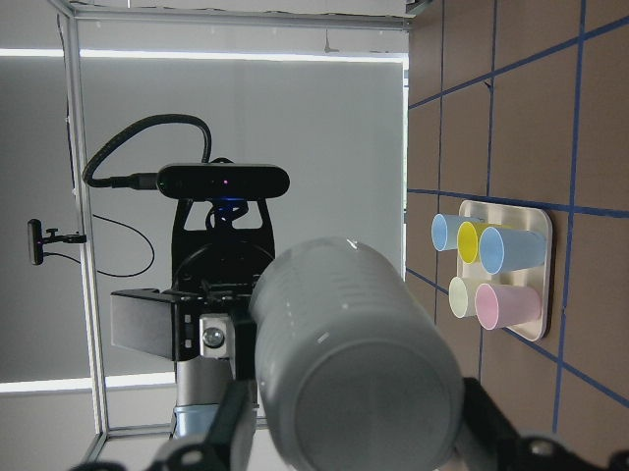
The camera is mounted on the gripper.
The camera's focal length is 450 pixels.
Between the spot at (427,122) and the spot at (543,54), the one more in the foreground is the spot at (543,54).
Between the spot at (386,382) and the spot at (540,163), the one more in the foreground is the spot at (386,382).
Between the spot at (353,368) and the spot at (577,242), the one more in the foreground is the spot at (353,368).
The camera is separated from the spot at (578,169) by 645 mm.
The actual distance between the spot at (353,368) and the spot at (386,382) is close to 10 mm.
